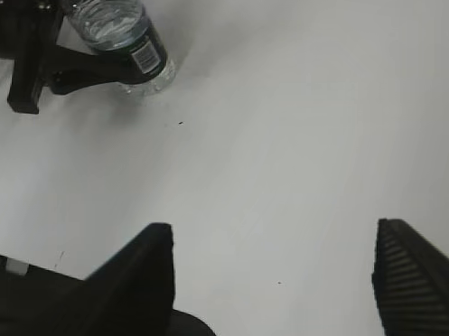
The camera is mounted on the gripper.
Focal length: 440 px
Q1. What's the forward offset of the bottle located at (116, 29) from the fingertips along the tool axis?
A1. The bottle located at (116, 29) is 293 millimeters ahead.

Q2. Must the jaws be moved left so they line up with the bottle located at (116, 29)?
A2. Yep.

